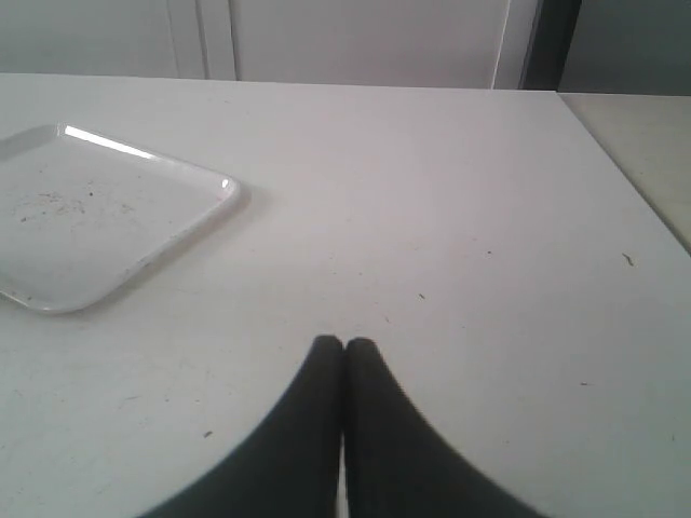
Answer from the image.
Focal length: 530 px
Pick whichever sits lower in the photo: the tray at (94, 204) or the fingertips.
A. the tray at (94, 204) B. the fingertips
B
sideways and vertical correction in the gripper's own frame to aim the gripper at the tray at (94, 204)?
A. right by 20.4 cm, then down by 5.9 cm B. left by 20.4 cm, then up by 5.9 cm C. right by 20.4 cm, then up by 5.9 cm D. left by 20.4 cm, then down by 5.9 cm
D
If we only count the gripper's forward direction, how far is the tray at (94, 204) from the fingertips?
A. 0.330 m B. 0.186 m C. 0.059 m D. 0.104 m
A
